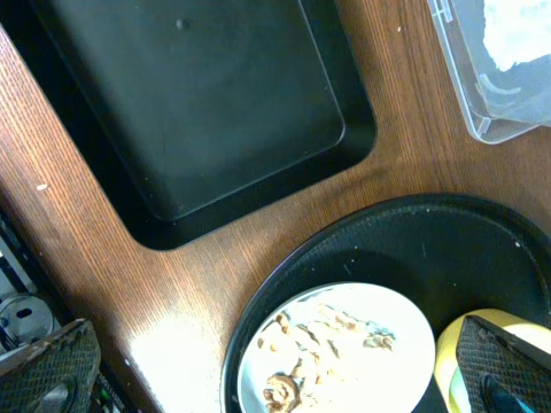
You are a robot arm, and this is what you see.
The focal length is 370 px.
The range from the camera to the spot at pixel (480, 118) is 30.9 cm.
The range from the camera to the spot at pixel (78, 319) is 30.5 cm.
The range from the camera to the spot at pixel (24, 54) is 22.3 cm.
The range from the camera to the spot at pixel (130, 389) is 33.3 cm.
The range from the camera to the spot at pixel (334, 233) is 31.7 cm.
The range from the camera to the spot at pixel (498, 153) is 32.7 cm.
